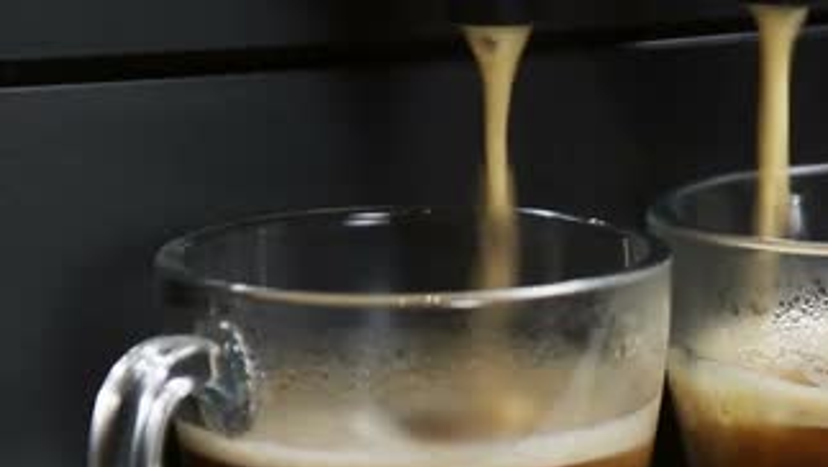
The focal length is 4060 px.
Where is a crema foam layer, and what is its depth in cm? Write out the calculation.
Pixel: (411, 455)
Edge pixels: (185, 445), (647, 445)
Apparent span = 647 − 185 = 462 px
True span ≈ 6.8 cm
Distance from the camera = focal length × true span / apparent span = 4060 × 6.8 / 462 = 59.8 cm
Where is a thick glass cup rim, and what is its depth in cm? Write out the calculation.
Pixel: (390, 216)
Edge pixels: (155, 263), (667, 263)
Apparent span = 667 − 155 = 512 px
True span ≈ 7.8 cm
Distance from the camera = focal length × true span / apparent span = 4060 × 7.8 / 512 = 61.9 cm
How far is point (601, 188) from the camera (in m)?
0.670
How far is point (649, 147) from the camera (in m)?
0.672
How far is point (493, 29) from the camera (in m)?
0.624
